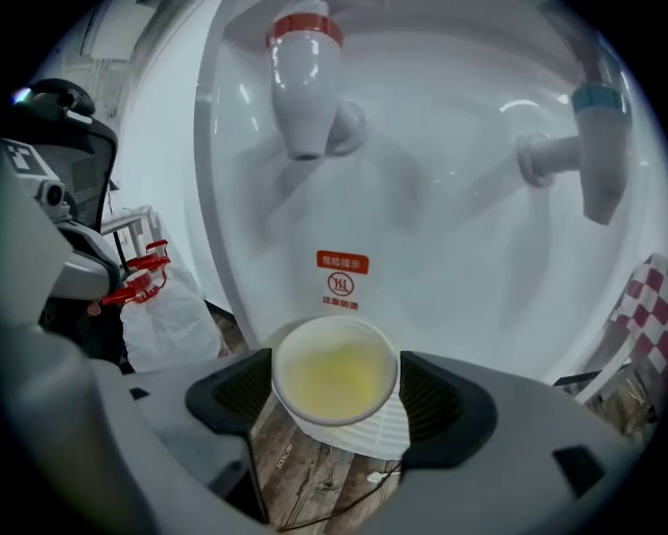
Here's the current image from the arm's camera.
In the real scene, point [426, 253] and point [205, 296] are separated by 110.8 cm, point to point.
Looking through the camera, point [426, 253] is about 7.2 cm away.
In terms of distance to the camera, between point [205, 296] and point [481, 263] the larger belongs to point [205, 296].
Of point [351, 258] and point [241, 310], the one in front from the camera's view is point [351, 258].
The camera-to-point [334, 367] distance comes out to 8.9 cm.
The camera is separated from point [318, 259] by 9.4 cm.
